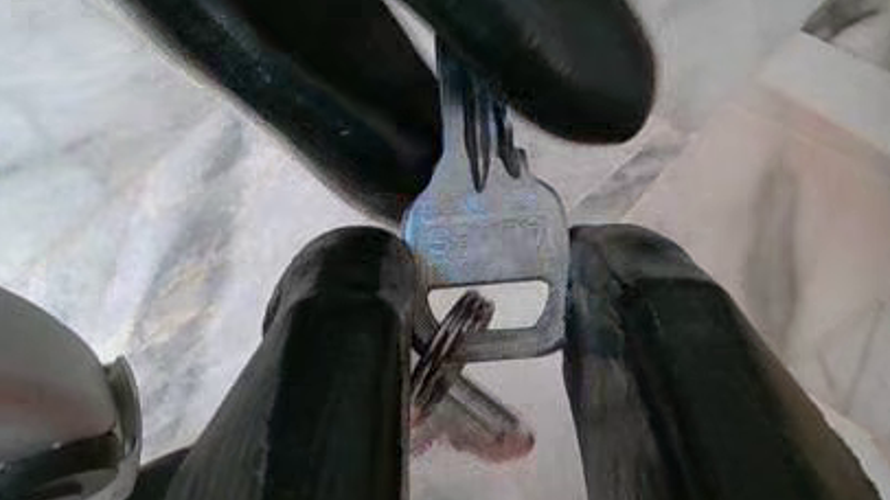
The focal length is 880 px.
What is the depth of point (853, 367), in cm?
86.8
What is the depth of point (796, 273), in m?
0.91
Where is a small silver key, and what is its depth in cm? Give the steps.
Position in the image: (489, 226)
Edge pixels: (411, 208), (557, 198)
Span in pixels = √((557 − 411)² + (208 − 198)²) = 146 px
True span ≈ 1.7 cm
Distance = focal length × true span / span in pixels = 880 × 1.7 / 146 = 10.2 cm
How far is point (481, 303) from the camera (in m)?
0.10
